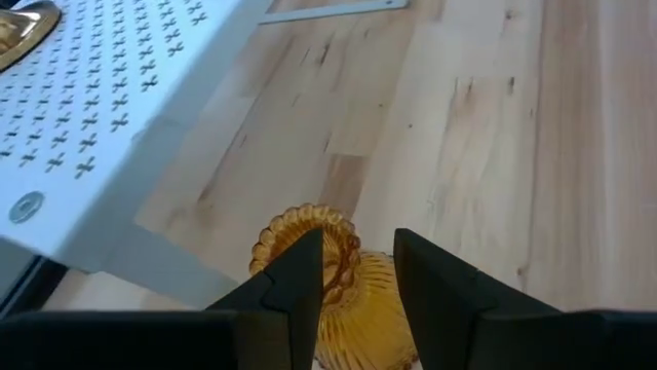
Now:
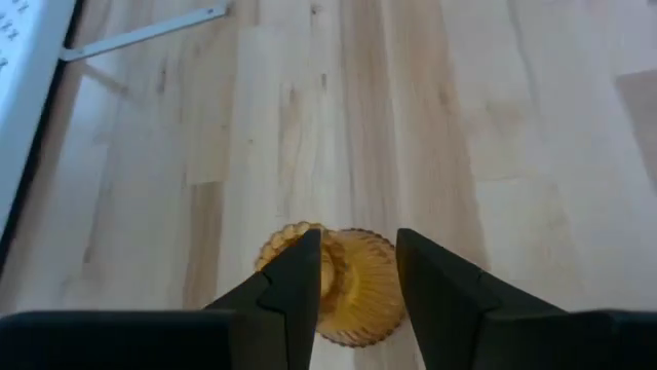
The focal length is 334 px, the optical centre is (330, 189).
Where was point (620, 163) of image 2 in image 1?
out of view
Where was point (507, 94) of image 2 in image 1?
out of view
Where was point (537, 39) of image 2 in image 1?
out of view
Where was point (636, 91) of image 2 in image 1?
out of view
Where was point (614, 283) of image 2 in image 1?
out of view
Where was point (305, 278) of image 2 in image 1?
on the gripper
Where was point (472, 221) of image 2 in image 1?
out of view
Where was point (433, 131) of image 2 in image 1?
out of view
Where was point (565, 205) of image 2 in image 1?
out of view
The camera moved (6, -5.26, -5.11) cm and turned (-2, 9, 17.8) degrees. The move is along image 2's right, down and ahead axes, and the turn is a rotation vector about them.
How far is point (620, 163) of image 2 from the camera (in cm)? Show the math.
Match in image 1: out of view, so can't triangulate
Depth by eye ≈ 18.7 cm
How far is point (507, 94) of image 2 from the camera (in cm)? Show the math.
Match in image 1: out of view, so can't triangulate
Depth by eye ≈ 22.0 cm
